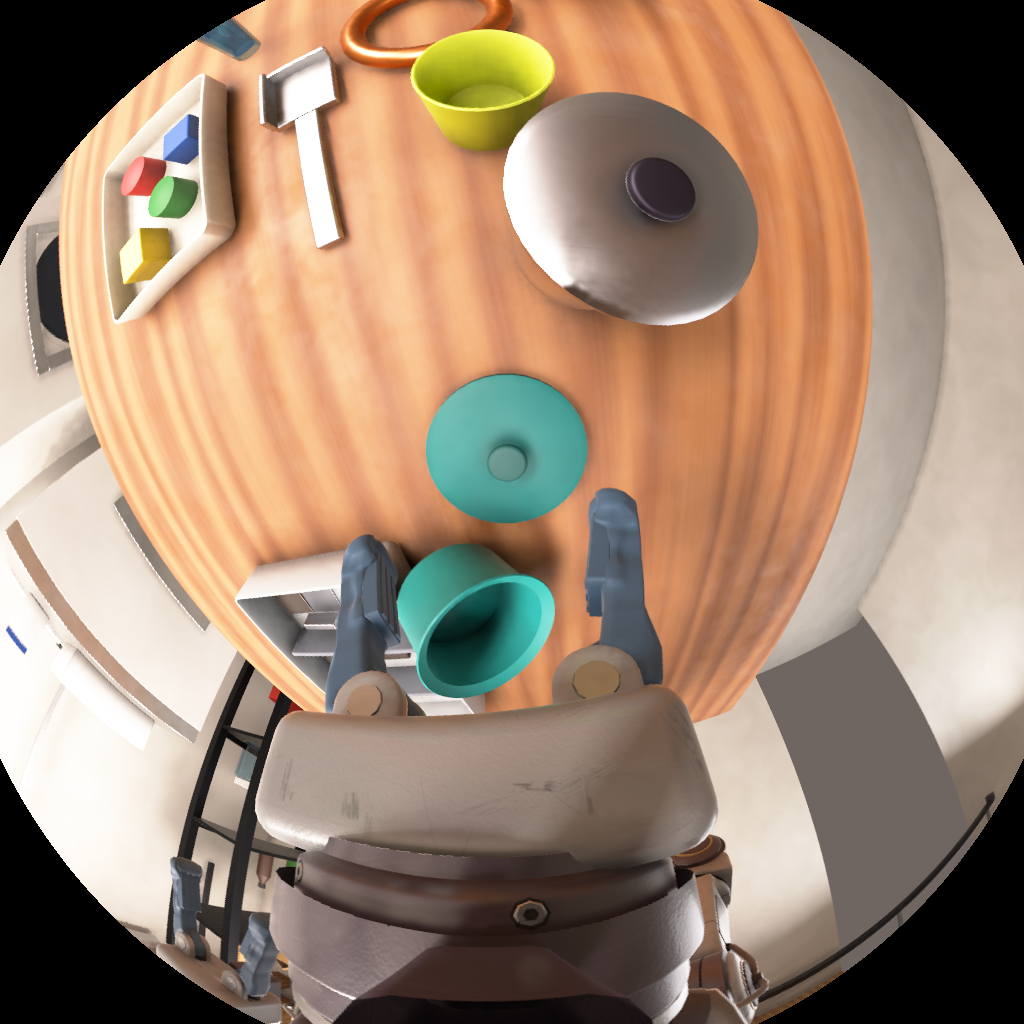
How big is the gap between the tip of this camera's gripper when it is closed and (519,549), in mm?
159

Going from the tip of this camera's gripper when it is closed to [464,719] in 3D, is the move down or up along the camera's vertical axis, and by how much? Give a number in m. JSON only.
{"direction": "down", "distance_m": 0.022}

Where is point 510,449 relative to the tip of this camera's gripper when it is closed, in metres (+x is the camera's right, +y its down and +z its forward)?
(0.008, -0.047, 0.088)

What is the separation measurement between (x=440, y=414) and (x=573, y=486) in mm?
104

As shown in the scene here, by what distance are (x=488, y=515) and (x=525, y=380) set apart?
101 millimetres

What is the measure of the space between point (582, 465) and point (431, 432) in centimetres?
10.4

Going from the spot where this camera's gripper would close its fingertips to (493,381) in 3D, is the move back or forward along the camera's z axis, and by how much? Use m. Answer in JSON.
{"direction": "forward", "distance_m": 0.076}

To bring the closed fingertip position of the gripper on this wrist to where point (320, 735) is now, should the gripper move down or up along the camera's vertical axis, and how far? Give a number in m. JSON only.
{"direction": "down", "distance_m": 0.029}

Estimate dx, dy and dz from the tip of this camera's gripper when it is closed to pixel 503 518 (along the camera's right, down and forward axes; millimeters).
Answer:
(3, -4, 130)

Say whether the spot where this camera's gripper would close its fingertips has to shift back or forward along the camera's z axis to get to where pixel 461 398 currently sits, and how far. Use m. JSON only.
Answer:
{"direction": "forward", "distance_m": 0.080}

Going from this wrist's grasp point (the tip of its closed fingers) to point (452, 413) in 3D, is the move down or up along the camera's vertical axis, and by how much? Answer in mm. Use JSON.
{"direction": "up", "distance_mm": 71}

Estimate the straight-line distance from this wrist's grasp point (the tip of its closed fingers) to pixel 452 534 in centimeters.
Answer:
15.2

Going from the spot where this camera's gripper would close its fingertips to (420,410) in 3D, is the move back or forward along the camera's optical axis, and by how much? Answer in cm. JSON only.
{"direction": "forward", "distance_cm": 9.1}

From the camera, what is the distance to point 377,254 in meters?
0.15

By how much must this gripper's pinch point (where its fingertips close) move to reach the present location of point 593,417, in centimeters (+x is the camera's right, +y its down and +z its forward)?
(6.4, -7.2, 9.7)

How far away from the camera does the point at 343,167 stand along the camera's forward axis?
0.12 m

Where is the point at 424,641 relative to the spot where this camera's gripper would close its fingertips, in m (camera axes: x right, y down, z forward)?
(-0.044, 0.070, 0.070)

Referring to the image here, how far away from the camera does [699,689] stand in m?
0.47

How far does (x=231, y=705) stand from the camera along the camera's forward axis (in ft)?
3.58

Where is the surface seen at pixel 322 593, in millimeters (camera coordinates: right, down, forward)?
(-187, 81, 297)
